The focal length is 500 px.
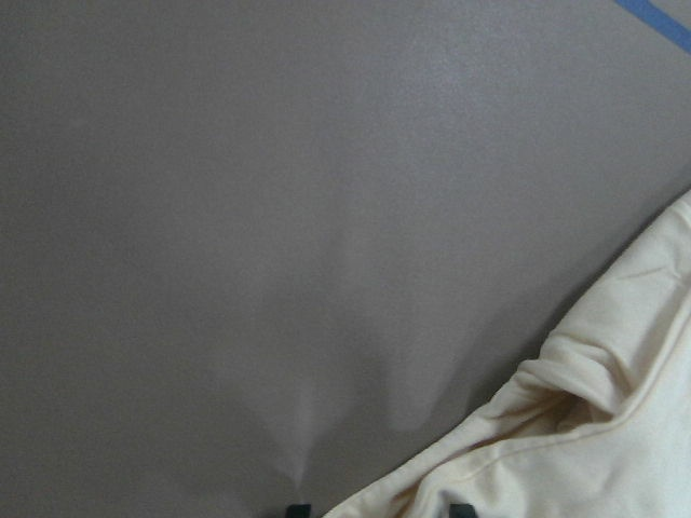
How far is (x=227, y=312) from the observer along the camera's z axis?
15.0cm

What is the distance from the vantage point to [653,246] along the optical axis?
19.5 centimetres

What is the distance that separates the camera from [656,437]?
0.155m

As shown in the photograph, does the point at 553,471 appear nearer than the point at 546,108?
Yes

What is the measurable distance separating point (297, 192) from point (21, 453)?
0.341 ft

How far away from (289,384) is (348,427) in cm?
2.4

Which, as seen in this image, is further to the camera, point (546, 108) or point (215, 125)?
point (546, 108)

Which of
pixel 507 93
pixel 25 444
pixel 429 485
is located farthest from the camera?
pixel 507 93

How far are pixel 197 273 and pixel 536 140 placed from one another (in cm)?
13.2

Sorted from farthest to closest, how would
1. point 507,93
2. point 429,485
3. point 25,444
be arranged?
point 507,93 → point 429,485 → point 25,444

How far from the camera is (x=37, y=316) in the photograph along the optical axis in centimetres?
13.3

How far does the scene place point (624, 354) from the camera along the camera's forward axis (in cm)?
16.5

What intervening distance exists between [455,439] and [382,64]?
0.419ft

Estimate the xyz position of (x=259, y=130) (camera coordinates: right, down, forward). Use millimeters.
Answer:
(-27, -41, 154)

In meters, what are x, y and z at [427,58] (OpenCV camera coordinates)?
(0.028, -0.071, 0.175)

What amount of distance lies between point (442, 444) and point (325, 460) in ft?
0.128

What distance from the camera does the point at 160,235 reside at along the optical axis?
14.4 cm

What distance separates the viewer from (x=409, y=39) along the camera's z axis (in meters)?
0.173

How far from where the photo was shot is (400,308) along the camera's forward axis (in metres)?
0.167

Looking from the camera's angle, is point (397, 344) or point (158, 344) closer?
point (158, 344)

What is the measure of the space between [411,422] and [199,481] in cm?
6.9

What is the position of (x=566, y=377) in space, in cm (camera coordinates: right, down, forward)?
(7.1, 3.7, 16.1)

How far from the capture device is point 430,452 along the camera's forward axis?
16.4 centimetres
